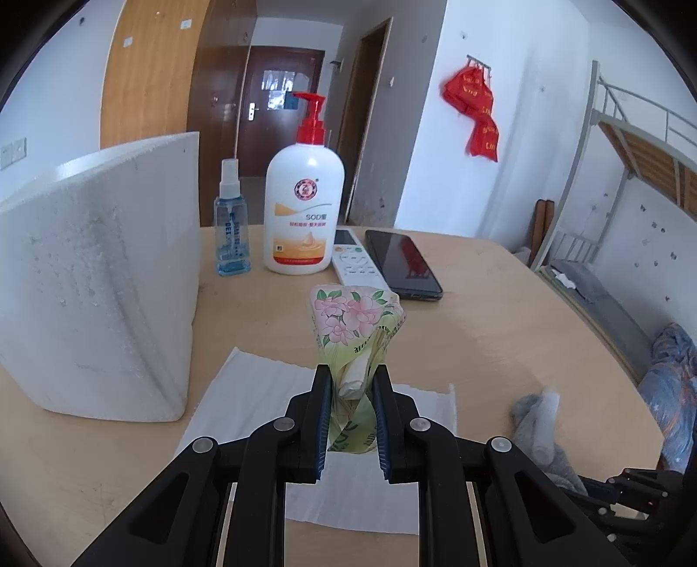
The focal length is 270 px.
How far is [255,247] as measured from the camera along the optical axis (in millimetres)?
339

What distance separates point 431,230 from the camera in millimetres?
1730

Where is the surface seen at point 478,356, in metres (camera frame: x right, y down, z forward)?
(0.131, 0.054, 0.248)

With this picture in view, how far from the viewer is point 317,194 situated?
0.812 ft

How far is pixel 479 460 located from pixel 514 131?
2109 mm

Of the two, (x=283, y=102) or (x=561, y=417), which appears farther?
(x=283, y=102)

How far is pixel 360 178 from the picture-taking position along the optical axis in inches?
82.30

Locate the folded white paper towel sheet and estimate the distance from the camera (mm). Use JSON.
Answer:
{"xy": [262, 393], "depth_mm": 178}

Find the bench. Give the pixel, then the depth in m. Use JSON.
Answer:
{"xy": [501, 332], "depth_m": 0.289}

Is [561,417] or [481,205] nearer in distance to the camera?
[561,417]

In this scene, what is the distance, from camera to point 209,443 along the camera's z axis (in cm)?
6.6

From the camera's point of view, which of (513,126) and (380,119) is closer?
(513,126)

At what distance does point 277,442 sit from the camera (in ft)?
0.230

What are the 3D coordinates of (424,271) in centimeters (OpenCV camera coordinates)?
(9.7, -4.3, 34.0)

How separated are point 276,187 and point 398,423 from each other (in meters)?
0.236

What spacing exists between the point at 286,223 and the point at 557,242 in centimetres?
195.4

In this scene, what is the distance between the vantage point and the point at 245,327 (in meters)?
0.227

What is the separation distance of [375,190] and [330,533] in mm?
1988

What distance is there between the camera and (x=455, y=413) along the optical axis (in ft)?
0.629
